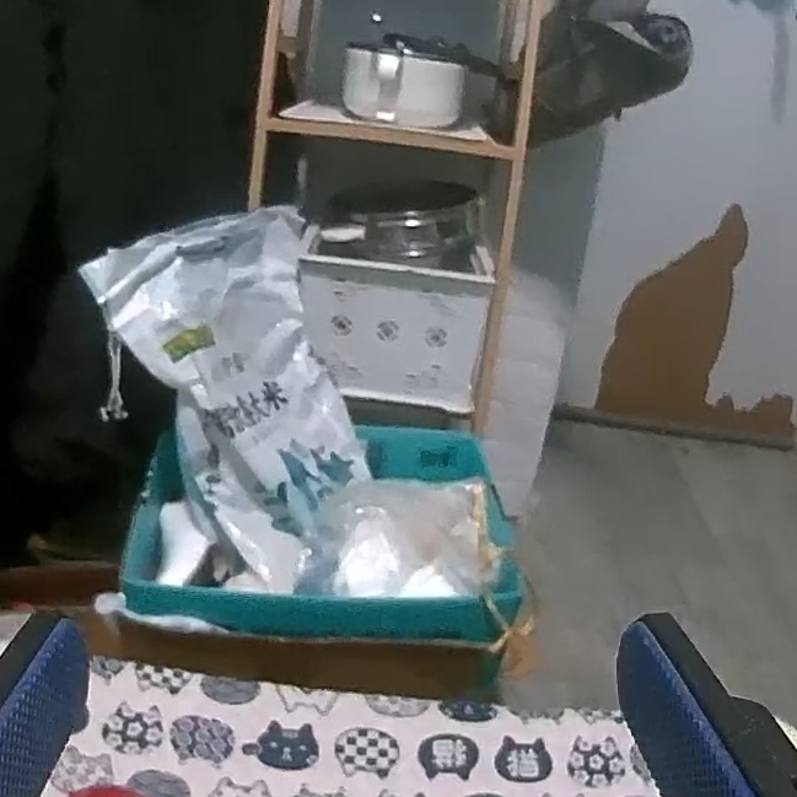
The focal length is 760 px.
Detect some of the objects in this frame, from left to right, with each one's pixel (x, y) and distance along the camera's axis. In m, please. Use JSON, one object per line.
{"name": "white storage box", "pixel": [388, 333], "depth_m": 0.854}
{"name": "teal plastic basket", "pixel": [431, 456], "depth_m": 0.866}

